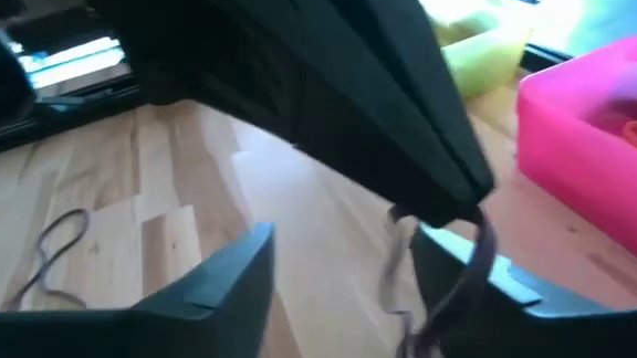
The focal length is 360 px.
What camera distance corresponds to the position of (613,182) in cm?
20.4

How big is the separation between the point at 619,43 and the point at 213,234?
0.336 meters

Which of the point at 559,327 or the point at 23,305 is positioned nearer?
the point at 559,327

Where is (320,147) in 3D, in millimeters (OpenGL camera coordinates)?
(0, 6, -73)

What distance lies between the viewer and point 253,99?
0.080 m

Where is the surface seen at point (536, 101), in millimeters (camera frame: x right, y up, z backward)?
(139, 50, -228)

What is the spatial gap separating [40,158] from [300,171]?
31.5cm

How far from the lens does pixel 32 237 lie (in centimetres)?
30.8

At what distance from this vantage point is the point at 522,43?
1.092 feet

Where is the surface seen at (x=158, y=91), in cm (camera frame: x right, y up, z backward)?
(-4.0, 2.2, -8.9)

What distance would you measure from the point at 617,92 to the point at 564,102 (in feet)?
0.182

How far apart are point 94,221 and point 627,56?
0.449m

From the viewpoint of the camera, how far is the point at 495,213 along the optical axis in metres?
0.251

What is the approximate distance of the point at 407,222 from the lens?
25.7 centimetres

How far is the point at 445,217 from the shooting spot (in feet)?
0.206

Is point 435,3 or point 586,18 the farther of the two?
point 586,18

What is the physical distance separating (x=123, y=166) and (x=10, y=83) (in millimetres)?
298

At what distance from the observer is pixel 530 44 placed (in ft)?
1.211

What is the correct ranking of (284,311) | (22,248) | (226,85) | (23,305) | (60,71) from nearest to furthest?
(226,85) → (284,311) → (23,305) → (22,248) → (60,71)

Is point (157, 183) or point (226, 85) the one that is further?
point (157, 183)

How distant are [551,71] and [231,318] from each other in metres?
0.276

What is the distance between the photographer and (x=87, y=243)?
0.955 feet

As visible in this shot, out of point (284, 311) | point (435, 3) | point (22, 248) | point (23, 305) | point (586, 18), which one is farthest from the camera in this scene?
point (586, 18)
